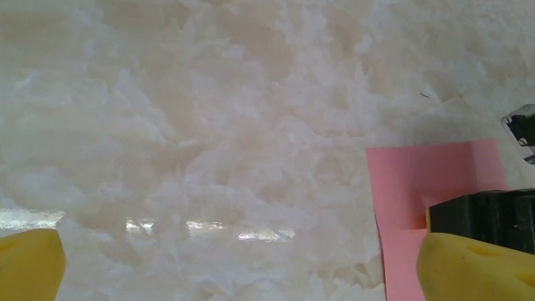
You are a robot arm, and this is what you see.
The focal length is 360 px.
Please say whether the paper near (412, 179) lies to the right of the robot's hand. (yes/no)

yes

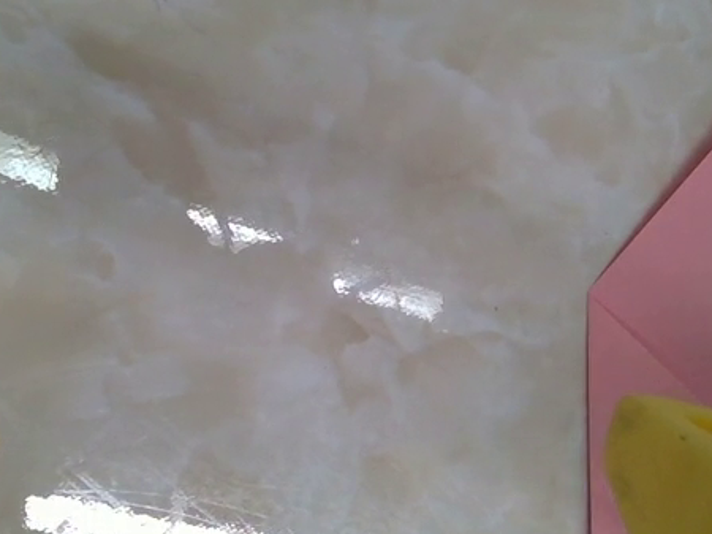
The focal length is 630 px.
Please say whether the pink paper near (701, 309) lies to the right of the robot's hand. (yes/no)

yes

